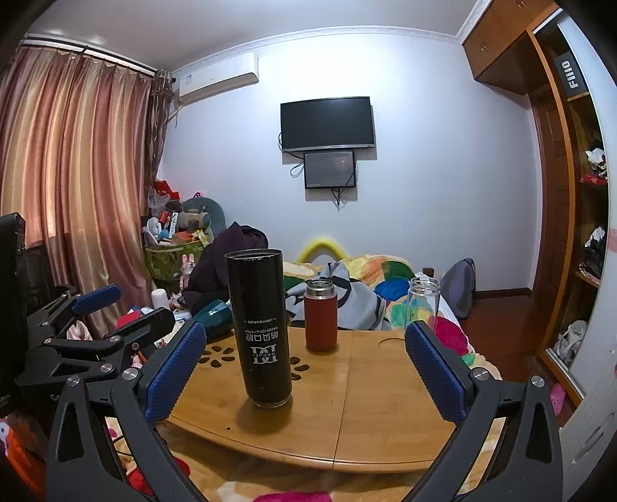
**Question:** How far back from the lens is the spot at pixel <211, 238> in feet? A rough figure will do. Reply in plain English.
**Answer:** The spot at pixel <211, 238> has a depth from the camera of 6 ft.

**Question:** What is the direct line distance between the spot at pixel <456, 215> and the spot at pixel <354, 140> in feet? A rough figure will do. Reply in plain English.
**Answer:** The spot at pixel <456, 215> and the spot at pixel <354, 140> sit about 3 ft from each other.

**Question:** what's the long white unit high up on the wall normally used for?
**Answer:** it's an air conditioner, used to cool or heat the room.

**Question:** Between the spot at pixel <354, 140> and the red flask at <321, 315>, which is nearer the lens? Reply in plain English.
**Answer:** Of the red flask at <321, 315> and the spot at pixel <354, 140>, the shallower in depth is the red flask at <321, 315>.

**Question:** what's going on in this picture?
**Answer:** a robot gripper with blue pads is open around a small wooden table holding a few bottles, with a cluttered room and wall-mounted screens behind.

**Question:** Say which is nearer to the lens: the spot at pixel <169, 316> or the spot at pixel <172, 385>. Reply in plain English.
**Answer:** Of the spot at pixel <169, 316> and the spot at pixel <172, 385>, the one in front from the camera's view is the spot at pixel <172, 385>.

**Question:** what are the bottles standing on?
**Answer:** they're on a light wooden table with dark paw print marks on it.

